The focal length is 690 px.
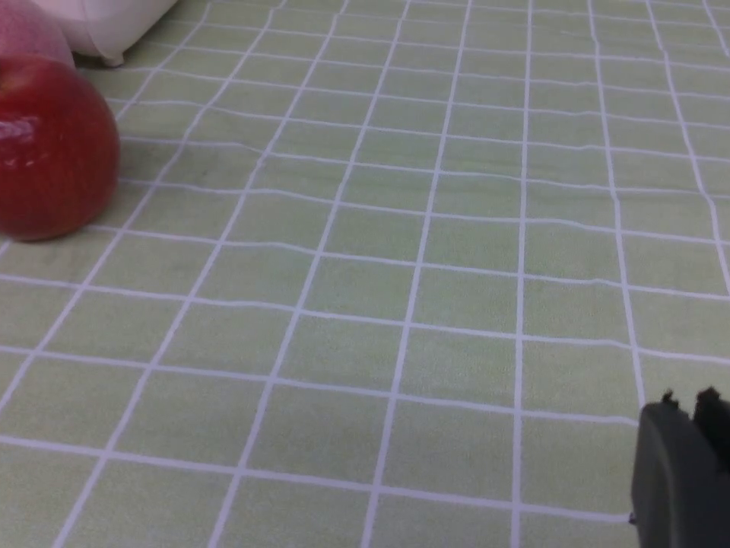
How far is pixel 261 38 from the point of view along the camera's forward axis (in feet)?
1.66

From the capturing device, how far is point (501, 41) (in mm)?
497

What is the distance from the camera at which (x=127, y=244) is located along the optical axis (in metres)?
0.34

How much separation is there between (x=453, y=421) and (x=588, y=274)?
10.6 centimetres

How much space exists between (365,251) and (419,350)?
0.220ft

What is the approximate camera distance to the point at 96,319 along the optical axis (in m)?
0.30

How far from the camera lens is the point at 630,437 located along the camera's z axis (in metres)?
0.25

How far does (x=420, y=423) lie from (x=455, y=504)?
35 millimetres

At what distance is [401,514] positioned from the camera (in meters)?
0.23

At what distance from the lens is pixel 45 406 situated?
0.27 meters

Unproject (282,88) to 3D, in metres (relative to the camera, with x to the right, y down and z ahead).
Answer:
(-0.052, -0.118, 0.449)

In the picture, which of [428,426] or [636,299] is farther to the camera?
[636,299]

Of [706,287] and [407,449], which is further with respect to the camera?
[706,287]

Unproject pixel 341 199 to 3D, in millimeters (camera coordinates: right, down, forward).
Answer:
(-12, -39, 360)

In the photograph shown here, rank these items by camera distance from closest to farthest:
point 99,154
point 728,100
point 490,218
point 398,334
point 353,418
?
point 353,418
point 398,334
point 99,154
point 490,218
point 728,100

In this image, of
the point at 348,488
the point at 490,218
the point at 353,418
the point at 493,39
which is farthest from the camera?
the point at 493,39

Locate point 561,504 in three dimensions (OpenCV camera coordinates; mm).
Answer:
(66, 78, 227)

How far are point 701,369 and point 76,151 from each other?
275 mm

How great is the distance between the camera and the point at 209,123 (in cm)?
41.8

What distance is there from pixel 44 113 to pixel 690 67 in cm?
39.9

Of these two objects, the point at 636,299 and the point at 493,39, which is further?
the point at 493,39

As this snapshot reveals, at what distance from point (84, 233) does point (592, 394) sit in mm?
245

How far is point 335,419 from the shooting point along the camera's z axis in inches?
10.11
